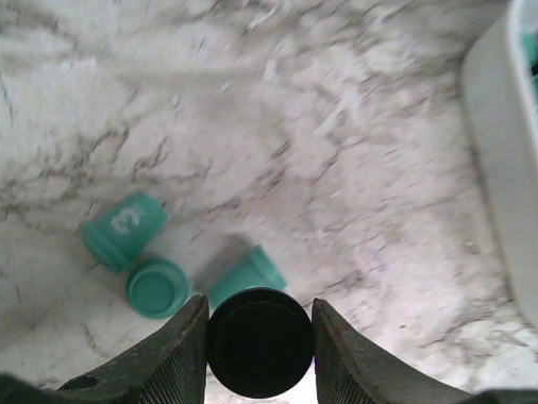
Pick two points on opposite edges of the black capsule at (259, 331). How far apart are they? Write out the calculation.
Real span ≈ 3.7 cm
Edges: (259, 288), (259, 398)
Apparent span = 398 - 288 = 110 px
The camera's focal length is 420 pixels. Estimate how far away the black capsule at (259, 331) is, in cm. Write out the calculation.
Depth = focal length * real span / apparent span = 420 * 3.7 / 110 = 14.1 cm
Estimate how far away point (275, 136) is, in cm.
27.3
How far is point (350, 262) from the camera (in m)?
0.277
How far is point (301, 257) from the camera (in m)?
0.271
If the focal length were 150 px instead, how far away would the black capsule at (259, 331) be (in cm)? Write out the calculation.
Depth = focal length * real span / apparent span = 150 * 3.7 / 110 = 5.0 cm
